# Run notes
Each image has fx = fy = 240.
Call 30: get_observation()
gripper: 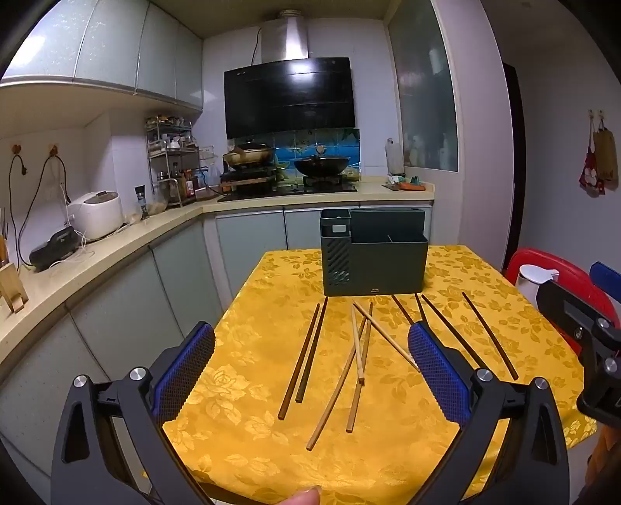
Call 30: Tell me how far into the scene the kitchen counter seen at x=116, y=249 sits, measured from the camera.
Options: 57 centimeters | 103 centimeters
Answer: 57 centimeters
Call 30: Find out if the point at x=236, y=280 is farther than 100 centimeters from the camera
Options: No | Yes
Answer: Yes
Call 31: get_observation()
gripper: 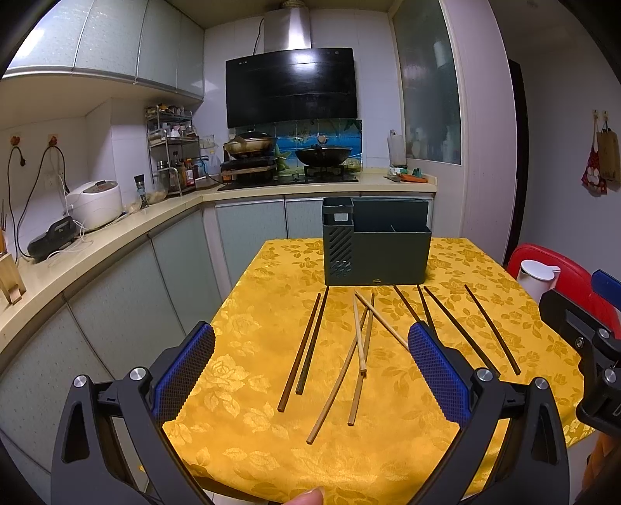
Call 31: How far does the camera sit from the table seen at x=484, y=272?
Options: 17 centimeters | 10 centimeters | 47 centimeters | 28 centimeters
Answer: 47 centimeters
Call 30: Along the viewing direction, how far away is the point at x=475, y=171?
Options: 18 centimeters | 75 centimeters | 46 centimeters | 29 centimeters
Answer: 75 centimeters
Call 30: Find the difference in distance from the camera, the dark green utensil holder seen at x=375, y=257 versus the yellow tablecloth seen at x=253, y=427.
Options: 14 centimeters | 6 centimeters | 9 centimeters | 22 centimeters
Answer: 22 centimeters
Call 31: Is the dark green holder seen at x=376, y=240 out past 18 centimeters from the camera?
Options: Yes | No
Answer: Yes
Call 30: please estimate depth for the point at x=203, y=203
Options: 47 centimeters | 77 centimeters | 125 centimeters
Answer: 125 centimeters
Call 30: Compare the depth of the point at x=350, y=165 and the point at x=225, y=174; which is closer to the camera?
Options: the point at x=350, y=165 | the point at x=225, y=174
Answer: the point at x=225, y=174
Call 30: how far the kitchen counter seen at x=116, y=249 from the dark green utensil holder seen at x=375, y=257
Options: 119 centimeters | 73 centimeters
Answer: 73 centimeters
